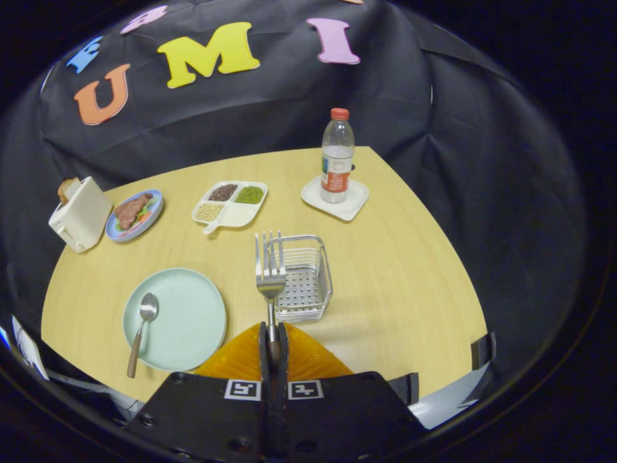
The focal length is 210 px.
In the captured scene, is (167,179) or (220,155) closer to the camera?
(167,179)

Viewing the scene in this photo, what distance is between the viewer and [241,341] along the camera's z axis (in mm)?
104

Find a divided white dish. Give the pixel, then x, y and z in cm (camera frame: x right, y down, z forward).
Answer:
(231, 202), at (-17.0, -7.4, 43.3)

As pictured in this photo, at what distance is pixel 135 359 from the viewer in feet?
0.50

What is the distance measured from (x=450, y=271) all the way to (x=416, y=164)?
68.4 centimetres

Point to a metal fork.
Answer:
(269,270)

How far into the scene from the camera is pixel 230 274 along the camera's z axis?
0.32m

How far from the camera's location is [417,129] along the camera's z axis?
673 mm

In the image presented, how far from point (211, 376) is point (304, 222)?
0.36 meters

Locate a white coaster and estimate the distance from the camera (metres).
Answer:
(349, 206), 0.427 metres

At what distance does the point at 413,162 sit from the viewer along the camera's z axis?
0.79 meters

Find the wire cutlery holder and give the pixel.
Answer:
[306,279]

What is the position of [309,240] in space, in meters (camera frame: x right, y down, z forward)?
(0.002, 0.018, 0.368)

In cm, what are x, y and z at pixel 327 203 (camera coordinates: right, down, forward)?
(4.1, -6.8, 43.5)

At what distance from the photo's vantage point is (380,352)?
8.65 inches

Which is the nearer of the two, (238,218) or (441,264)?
(441,264)

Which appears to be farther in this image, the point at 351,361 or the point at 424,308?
the point at 424,308

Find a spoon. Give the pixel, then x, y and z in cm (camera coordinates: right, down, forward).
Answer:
[143, 328], at (-26.6, 18.7, 22.0)

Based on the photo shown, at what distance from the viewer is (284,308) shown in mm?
227

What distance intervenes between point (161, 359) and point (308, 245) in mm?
332

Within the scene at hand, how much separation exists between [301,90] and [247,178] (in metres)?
0.45

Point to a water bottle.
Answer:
(337, 156)

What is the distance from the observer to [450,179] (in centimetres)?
65.3
